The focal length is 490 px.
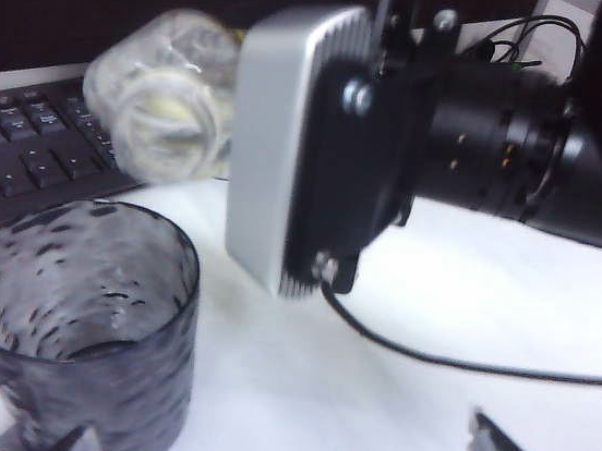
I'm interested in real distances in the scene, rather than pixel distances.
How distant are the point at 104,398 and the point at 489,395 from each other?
20.6 cm

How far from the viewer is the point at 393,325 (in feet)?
0.997

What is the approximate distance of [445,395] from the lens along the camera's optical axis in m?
0.271

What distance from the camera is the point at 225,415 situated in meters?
0.245

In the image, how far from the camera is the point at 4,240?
0.191 m

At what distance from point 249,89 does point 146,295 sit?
148mm

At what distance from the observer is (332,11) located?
0.116 meters

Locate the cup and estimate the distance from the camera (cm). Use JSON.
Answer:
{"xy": [80, 334], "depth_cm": 24.9}

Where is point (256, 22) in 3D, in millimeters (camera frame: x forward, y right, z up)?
(367, -32, 148)

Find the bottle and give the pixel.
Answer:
(166,107)

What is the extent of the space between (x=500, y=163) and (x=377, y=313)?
0.524ft

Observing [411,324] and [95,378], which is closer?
[95,378]

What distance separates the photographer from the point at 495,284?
13.55 inches

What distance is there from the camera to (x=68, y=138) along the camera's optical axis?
0.352 metres

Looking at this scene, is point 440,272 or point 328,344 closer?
point 328,344

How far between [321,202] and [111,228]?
12.4 cm

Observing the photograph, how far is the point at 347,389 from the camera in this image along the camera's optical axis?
0.871 feet

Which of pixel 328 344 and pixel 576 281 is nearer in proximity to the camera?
pixel 328 344

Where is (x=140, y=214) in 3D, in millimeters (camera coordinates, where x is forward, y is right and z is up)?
(210, -66, 5)
